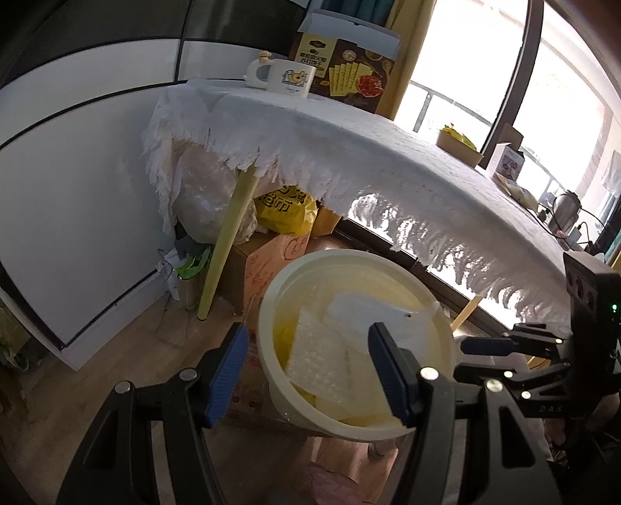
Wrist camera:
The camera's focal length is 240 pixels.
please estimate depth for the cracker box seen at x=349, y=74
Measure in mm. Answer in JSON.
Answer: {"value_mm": 567}
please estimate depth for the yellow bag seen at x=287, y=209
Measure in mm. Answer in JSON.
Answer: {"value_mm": 712}
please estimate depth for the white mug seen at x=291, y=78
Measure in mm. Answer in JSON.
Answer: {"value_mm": 375}
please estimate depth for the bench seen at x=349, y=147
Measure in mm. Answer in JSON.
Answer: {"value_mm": 273}
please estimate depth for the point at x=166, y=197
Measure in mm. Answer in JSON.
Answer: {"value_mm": 512}
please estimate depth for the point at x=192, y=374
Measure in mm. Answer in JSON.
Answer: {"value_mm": 82}
